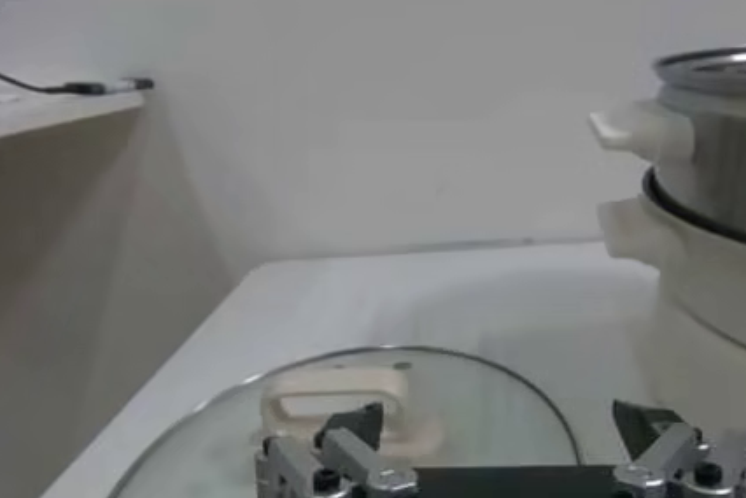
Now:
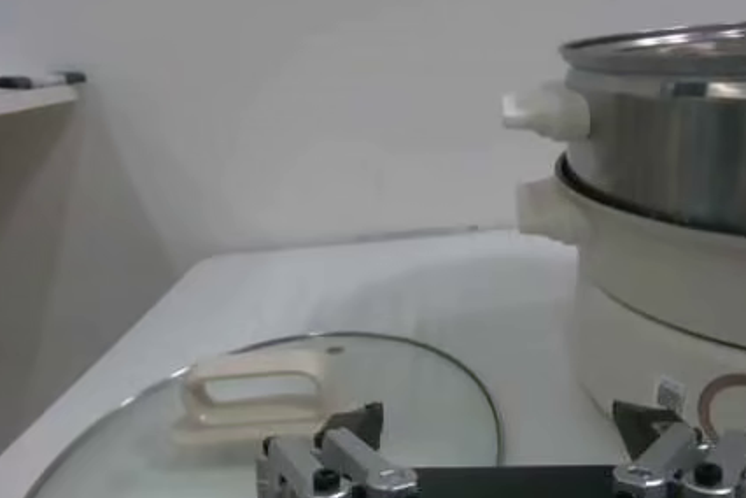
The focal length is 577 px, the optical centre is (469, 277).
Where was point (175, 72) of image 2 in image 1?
[240, 80]
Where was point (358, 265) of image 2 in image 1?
[415, 276]
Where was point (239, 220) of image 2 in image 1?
[295, 227]
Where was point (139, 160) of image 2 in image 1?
[201, 166]
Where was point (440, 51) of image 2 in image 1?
[503, 62]
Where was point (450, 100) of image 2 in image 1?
[512, 112]
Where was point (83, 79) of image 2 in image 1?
[151, 86]
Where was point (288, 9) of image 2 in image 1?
[353, 19]
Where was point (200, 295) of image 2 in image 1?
[259, 302]
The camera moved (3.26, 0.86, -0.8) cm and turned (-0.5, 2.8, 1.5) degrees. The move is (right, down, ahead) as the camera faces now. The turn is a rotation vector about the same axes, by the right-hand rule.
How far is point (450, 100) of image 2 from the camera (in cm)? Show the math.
Match in image 1: (512, 112)
Lens distortion: small
Without the rotation = (512, 112) rotated by (0.5, -2.8, -1.5) degrees = (479, 106)
Shift in x = 479 − 450 = 29 px
Pixels from centre = 479 − 469 = 10 px
Depth = (focal length × move right − pixels from centre × move ahead) ÷ shift = (577 × 3.26 − 10 × (-0.8)) ÷ 29 = (1881.02 − (-8)) ÷ 29 = 1889.02 ÷ 29 = 65.1 cm
